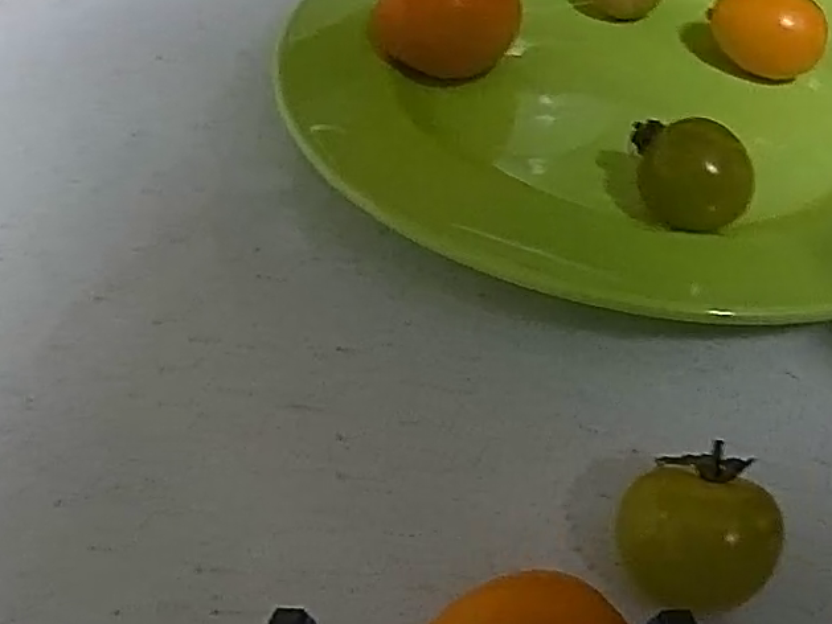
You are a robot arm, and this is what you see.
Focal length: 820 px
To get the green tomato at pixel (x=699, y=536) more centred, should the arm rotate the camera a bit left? No
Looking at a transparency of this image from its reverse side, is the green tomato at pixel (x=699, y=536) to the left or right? Left
